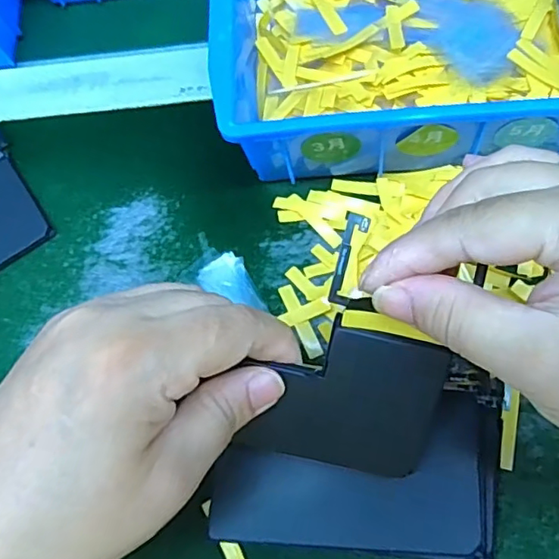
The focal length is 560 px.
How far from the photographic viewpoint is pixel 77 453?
15.3cm

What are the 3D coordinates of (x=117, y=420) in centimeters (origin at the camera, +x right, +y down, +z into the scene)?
(-4.3, 3.7, 15.6)

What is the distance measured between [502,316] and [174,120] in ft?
0.790

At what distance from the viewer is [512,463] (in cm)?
24.6

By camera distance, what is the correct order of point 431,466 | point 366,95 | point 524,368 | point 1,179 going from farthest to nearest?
point 1,179 → point 366,95 → point 431,466 → point 524,368

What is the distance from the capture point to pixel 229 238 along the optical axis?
29.9 centimetres

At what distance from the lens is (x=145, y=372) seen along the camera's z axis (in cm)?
15.9

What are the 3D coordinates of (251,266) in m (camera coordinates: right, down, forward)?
(-0.014, -0.007, 0.293)

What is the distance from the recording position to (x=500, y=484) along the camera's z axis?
244 millimetres

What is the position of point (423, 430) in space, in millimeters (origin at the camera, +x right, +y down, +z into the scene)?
(60, 62, 230)

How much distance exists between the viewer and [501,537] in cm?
23.9

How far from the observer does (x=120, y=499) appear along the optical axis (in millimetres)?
157

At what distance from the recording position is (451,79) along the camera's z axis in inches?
11.29

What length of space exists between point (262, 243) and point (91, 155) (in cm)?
11.7

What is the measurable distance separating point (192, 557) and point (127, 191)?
18.7 centimetres

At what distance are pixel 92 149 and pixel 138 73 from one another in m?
0.056

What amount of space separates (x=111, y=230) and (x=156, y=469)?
17.6cm

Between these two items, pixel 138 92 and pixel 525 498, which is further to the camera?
pixel 138 92

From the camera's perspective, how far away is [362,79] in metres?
0.290

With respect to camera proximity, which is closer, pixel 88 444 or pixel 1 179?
pixel 88 444

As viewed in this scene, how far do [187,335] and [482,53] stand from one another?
9.12 inches

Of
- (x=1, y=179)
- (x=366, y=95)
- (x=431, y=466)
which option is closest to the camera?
(x=431, y=466)

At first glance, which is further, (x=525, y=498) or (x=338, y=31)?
(x=338, y=31)
